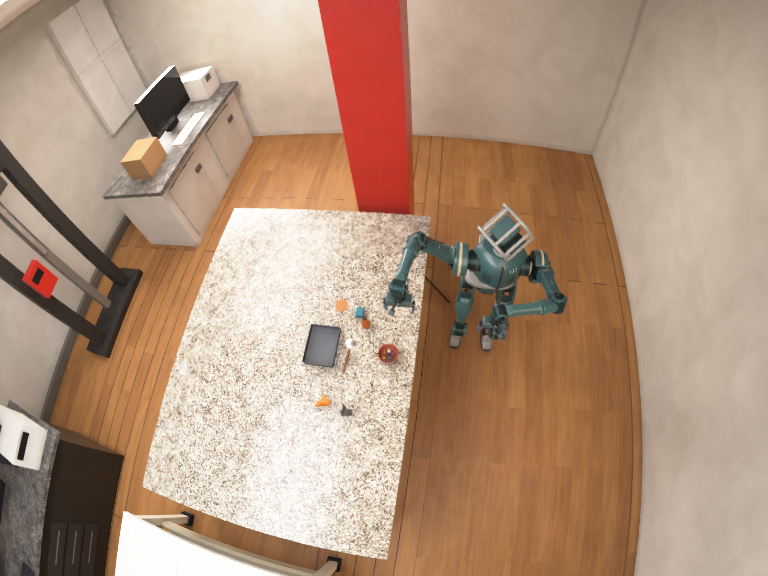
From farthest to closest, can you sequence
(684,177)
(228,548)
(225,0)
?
1. (225,0)
2. (684,177)
3. (228,548)

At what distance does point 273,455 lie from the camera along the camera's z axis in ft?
5.898

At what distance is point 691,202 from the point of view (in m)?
2.021

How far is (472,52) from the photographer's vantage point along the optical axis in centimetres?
317.7

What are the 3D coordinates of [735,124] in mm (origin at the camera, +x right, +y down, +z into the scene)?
(2194, -1020, 1423)

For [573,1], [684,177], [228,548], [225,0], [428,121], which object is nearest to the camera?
[228,548]

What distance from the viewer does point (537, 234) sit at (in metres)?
3.422

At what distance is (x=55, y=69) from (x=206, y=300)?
11.085 feet

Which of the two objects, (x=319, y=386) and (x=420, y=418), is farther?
(x=420, y=418)

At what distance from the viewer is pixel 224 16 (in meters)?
2.999

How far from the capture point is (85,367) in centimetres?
306.3

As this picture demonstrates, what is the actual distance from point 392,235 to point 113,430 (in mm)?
3153

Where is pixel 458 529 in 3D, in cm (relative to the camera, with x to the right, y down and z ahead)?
(53.2, 172.6, 224.5)

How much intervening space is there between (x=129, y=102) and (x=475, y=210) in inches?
175.43

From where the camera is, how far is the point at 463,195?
12.221 feet

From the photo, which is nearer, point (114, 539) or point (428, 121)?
point (114, 539)

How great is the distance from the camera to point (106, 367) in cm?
305.2

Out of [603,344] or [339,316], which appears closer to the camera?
[339,316]

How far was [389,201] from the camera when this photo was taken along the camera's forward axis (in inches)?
106.93

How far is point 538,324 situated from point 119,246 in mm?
4780

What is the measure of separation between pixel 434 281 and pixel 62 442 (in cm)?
341.5

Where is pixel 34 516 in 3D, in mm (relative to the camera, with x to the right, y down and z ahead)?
(-2566, 1678, 1487)

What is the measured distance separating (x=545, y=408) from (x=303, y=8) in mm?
4276
